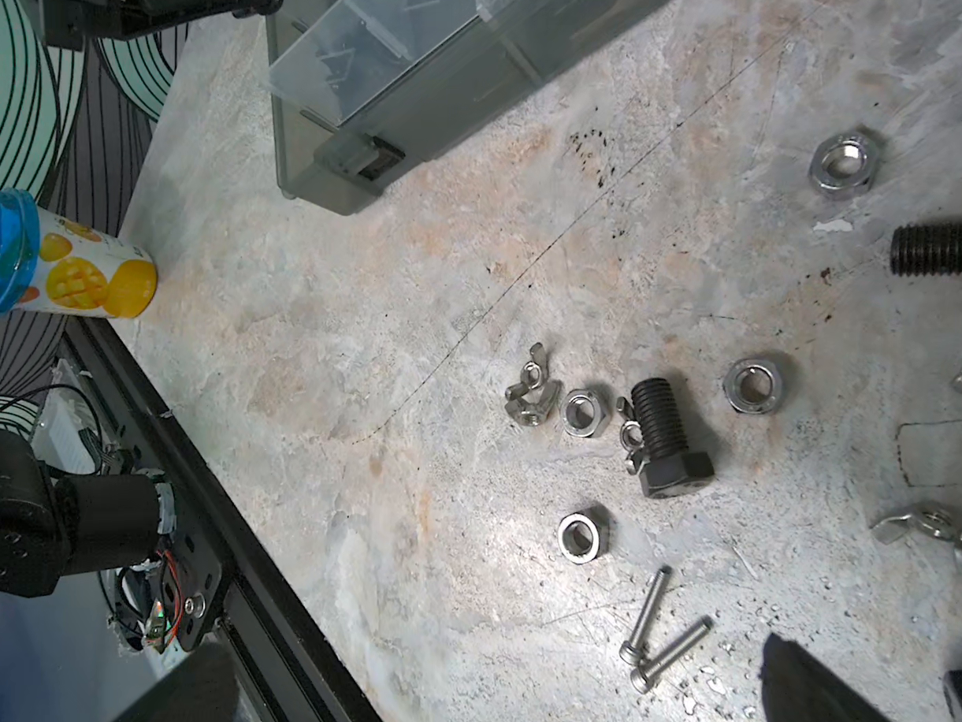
> gap between jaw tips and the black bolt seen at (669, 431), in cm? Just the number.
12.8
